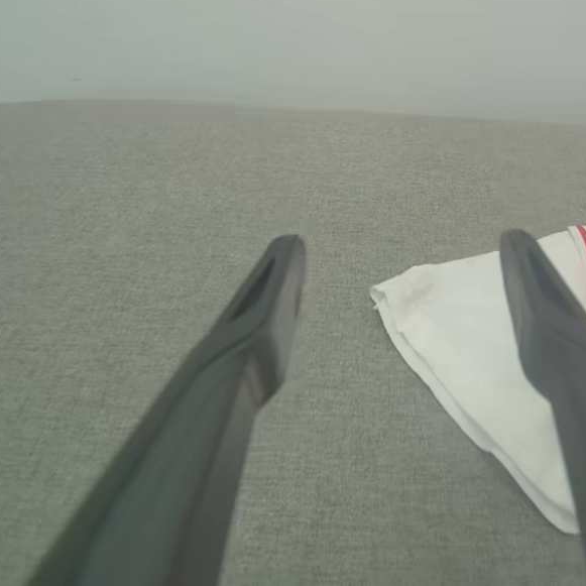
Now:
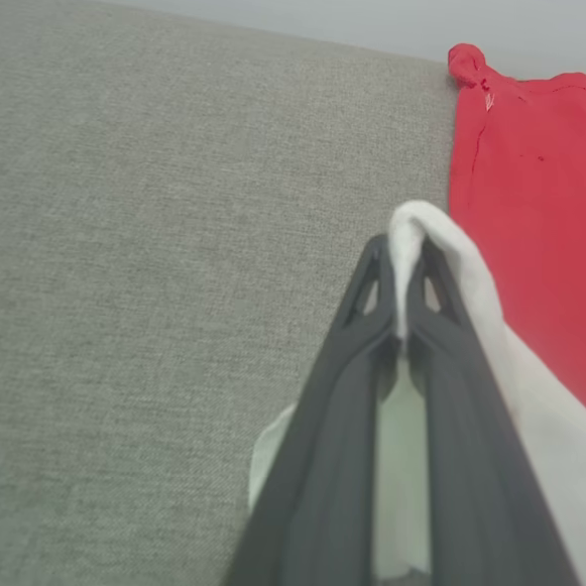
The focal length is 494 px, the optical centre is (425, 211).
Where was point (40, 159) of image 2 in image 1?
[123, 243]
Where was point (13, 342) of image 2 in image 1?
[116, 398]
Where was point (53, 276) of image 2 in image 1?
[143, 340]
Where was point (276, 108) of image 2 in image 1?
[315, 177]
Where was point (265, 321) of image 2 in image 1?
[321, 364]
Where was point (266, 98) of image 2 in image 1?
[306, 169]
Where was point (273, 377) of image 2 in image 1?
[332, 412]
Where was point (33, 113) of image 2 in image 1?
[113, 204]
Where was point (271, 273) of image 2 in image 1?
[323, 322]
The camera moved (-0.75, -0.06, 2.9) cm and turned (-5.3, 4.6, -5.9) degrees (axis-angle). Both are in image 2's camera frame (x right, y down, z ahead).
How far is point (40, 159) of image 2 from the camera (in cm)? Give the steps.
Same point in image 1: (123, 243)
Lens distortion: too large to triangulate
Depth by eye ~ 22.2 cm
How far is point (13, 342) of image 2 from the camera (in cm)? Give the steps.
Same point in image 1: (116, 398)
Lens distortion: too large to triangulate
Depth by eye ~ 16.2 cm
